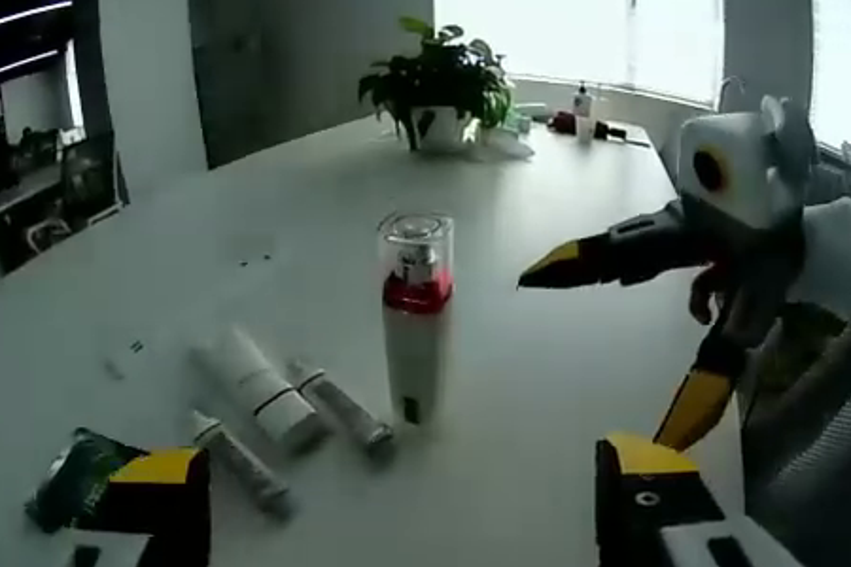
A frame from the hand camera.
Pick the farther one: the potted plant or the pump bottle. the potted plant
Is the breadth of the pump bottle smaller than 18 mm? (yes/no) no
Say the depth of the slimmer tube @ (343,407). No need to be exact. 280 mm
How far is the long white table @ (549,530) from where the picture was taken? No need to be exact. 205 mm
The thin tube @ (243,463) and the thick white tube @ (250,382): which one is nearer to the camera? the thin tube
